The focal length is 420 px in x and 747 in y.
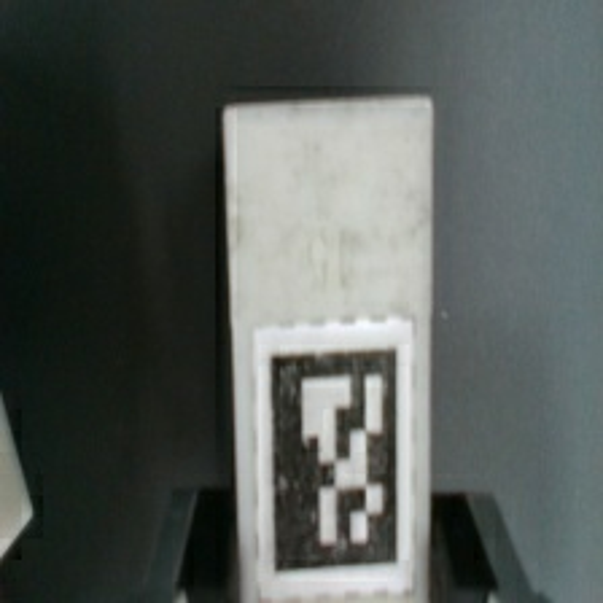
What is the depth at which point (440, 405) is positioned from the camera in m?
0.10

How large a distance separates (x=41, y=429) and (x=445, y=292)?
0.09 m

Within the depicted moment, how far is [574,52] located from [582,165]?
0.047 feet

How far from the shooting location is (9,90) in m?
0.09

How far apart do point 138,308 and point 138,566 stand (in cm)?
3.4

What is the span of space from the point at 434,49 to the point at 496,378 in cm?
4.4

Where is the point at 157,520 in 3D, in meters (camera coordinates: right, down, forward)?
(-0.034, 0.029, 0.097)

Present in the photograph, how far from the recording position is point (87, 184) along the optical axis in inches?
3.55

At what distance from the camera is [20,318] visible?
0.09 meters

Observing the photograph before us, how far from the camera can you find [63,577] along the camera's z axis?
0.10 m

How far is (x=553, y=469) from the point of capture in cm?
10.1

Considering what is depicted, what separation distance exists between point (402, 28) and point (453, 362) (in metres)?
0.04

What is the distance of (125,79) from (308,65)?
0.04m

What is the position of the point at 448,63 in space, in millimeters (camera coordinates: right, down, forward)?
(31, -28, 93)

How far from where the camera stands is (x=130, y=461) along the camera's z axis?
0.10 m

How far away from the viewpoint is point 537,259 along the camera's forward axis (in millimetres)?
97

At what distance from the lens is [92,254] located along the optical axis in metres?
0.09

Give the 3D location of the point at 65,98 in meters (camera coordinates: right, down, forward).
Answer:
(-0.050, -0.023, 0.089)
